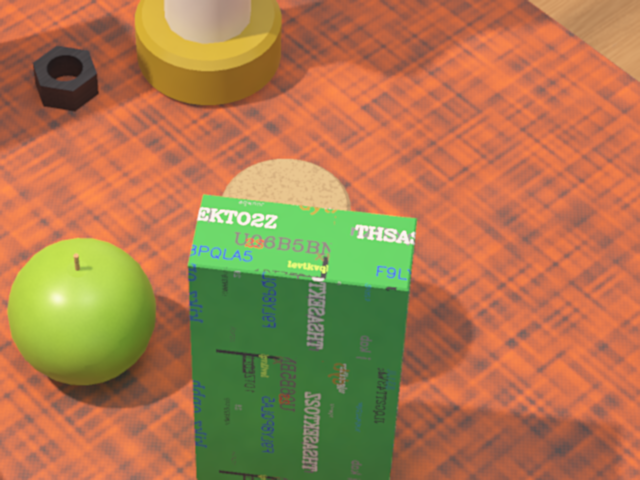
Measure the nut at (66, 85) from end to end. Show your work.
Physical span ≈ 3.8 cm
Edges: (62, 46), (70, 110)
Apparent span = √((70 - 62)² + (110 - 46)²) = 64 px
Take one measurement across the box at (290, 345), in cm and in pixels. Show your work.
Physical span ≈ 9.2 cm
Edges: (190, 335), (402, 357)
Apparent span = √((402 - 190)² + (357 - 335)²) = 213 px
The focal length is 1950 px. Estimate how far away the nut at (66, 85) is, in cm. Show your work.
Distance = focal length × physical span / apparent span = 1950 × 3.8 / 64 = 115.8 cm
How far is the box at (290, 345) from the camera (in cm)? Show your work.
Distance = focal length × physical span / apparent span = 1950 × 9.2 / 213 = 84.2 cm
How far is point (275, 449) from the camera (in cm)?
90.1
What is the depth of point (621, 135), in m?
1.081
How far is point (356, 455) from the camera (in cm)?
89.7
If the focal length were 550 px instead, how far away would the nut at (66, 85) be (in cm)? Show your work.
Distance = focal length × physical span / apparent span = 550 × 3.8 / 64 = 32.7 cm
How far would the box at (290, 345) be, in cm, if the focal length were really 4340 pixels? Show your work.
Distance = focal length × physical span / apparent span = 4340 × 9.2 / 213 = 187.5 cm
